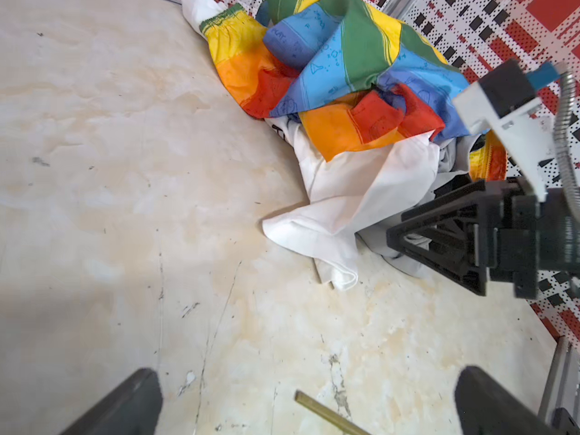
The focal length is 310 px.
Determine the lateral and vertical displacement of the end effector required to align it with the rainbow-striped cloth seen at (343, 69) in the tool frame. 0.046m right / 0.060m up
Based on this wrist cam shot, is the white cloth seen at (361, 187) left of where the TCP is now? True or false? false
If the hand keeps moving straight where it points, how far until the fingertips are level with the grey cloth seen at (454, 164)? 0.319m
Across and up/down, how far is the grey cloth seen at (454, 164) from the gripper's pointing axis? 0.192m right / 0.044m down
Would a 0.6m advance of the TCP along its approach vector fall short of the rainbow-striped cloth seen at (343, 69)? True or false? false
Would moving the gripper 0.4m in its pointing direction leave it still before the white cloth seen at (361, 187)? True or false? false
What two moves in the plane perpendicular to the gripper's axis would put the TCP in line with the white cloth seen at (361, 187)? 0.063m right / 0.047m down
